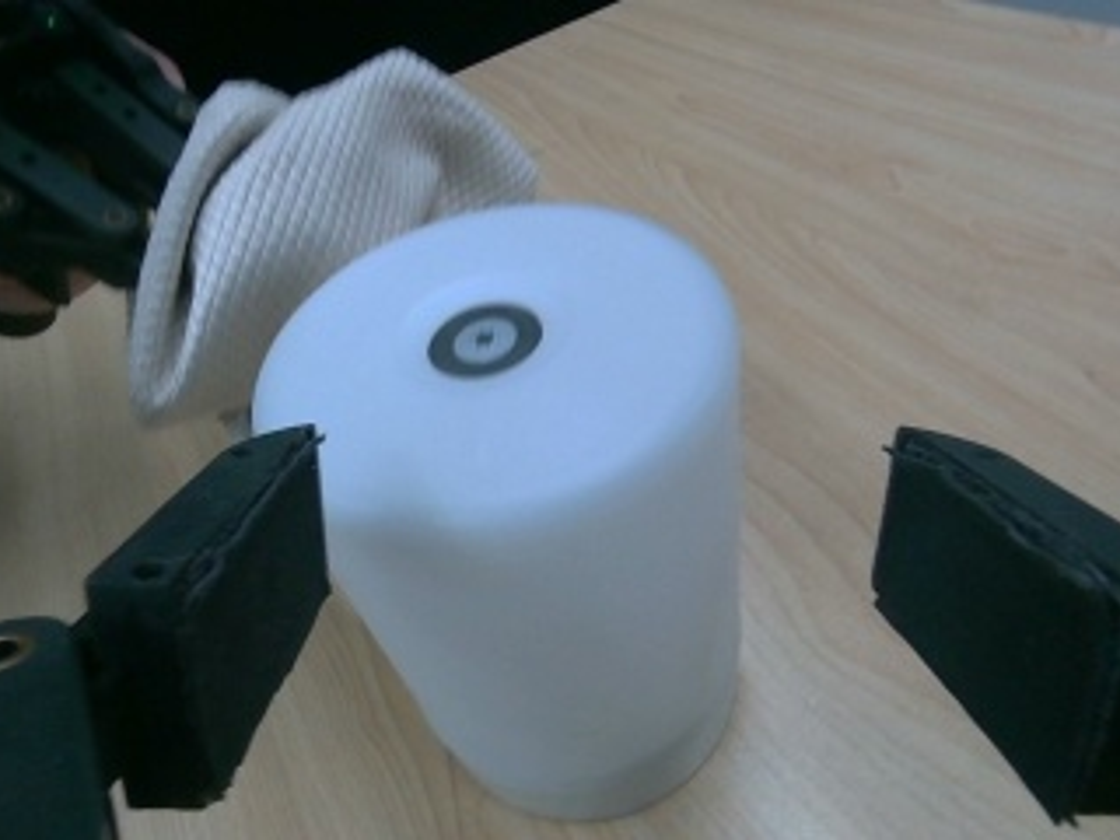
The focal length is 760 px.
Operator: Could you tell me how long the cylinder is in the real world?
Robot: The maximum extent of the cylinder is roughly 140 millimetres.
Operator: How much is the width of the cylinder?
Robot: The cylinder has a width of 73 millimetres.
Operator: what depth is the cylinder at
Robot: Relative to the camera, the cylinder sits at a depth of 108 millimetres.
